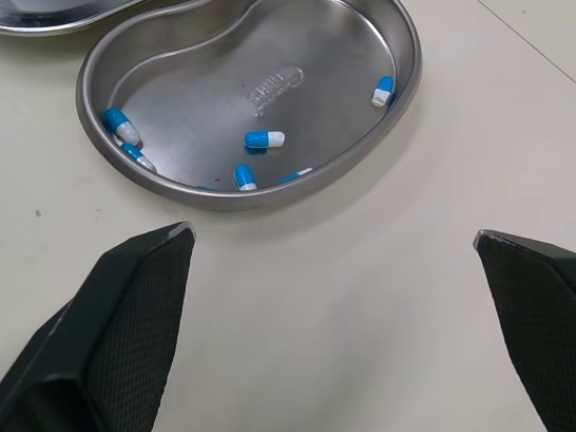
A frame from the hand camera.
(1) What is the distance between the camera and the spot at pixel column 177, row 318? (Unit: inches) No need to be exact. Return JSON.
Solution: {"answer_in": 4}
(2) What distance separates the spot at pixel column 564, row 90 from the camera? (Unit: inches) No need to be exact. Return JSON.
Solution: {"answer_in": 10}
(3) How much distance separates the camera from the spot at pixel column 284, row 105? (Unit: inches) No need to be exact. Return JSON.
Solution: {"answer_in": 8}
